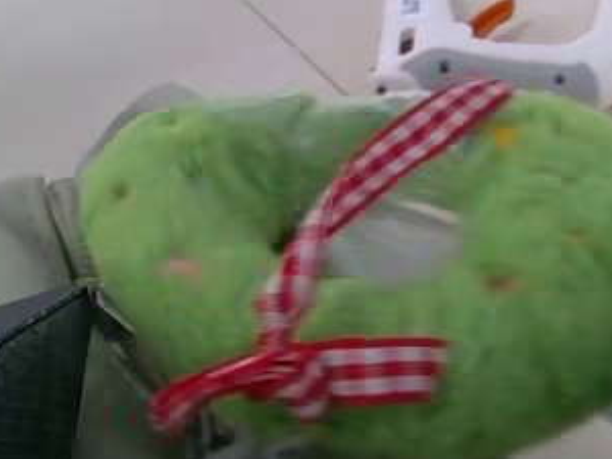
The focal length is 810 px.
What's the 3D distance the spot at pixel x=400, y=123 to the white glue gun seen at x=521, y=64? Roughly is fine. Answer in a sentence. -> That's roughly 275 millimetres.
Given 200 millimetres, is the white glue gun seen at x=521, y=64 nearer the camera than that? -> no
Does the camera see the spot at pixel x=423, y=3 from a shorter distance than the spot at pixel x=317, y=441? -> no
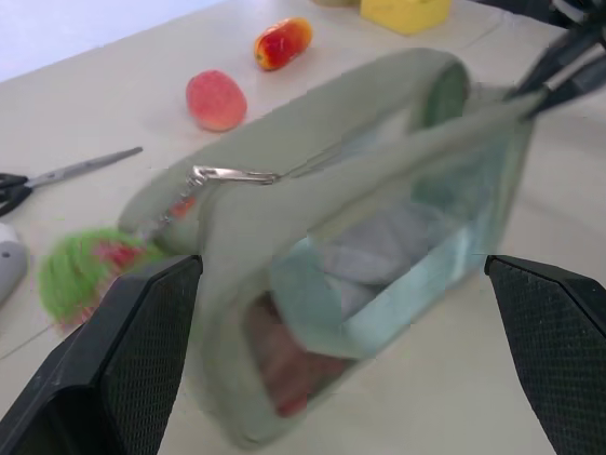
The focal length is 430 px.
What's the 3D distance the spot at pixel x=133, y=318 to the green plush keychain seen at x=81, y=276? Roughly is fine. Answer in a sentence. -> That's roughly 146 millimetres.
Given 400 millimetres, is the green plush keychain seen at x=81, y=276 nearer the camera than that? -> yes
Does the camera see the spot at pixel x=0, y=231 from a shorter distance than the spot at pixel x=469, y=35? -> yes
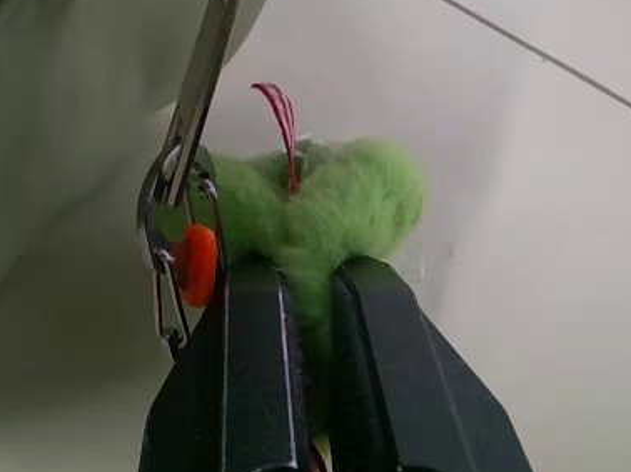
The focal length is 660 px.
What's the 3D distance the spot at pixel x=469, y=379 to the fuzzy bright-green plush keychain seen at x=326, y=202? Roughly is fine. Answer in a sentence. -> That's roughly 31 millimetres.
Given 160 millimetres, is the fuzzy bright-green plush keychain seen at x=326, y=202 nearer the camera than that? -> yes
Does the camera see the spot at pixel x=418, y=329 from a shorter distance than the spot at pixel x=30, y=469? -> yes
